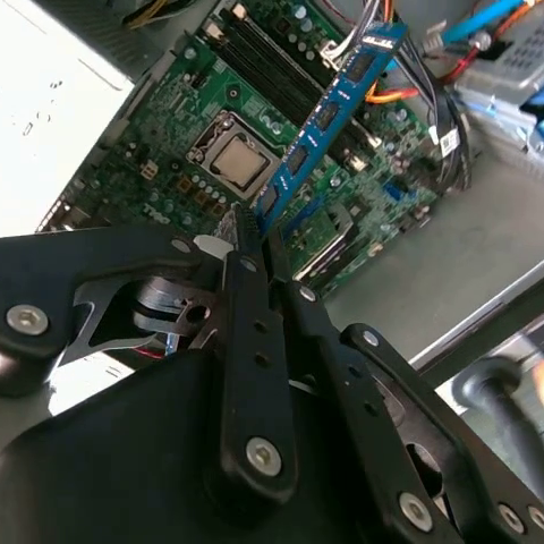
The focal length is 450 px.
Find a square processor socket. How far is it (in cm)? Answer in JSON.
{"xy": [228, 150], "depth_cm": 36.3}
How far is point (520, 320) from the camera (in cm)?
26.6
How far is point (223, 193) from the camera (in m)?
0.385
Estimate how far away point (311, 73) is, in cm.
33.0
